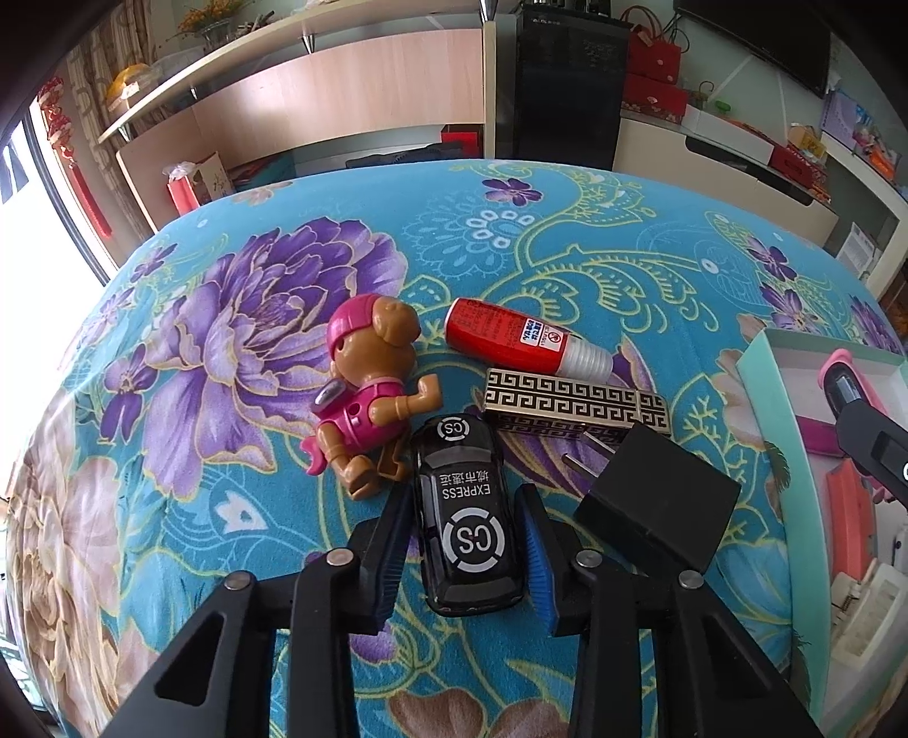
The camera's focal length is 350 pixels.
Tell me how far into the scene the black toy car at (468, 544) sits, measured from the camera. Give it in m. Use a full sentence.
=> The black toy car at (468, 544) lies at roughly 0.096 m from the camera.
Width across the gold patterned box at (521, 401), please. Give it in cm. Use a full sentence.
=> The gold patterned box at (521, 401) measures 2.3 cm across.
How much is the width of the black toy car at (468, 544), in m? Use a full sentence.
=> For the black toy car at (468, 544), the width is 0.029 m.
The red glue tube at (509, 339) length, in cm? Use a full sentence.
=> Lengthwise, the red glue tube at (509, 339) comes in at around 7.6 cm.
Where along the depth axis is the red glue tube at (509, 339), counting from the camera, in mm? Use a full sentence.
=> From where the picture was taken, the red glue tube at (509, 339) is about 143 mm away.
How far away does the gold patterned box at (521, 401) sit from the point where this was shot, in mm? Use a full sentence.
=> The camera is separated from the gold patterned box at (521, 401) by 133 mm.
